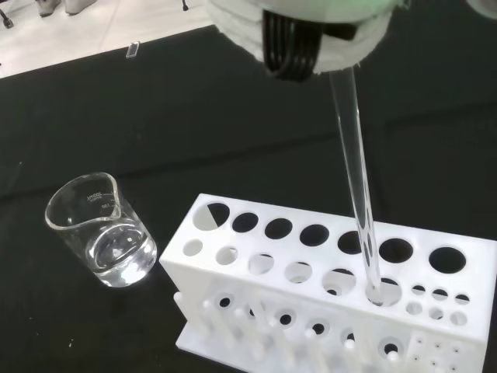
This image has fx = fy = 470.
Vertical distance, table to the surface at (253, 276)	3.5 inches
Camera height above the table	14.2 inches
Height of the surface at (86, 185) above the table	3.3 inches
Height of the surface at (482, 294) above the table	3.5 inches
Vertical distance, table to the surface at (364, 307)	3.5 inches
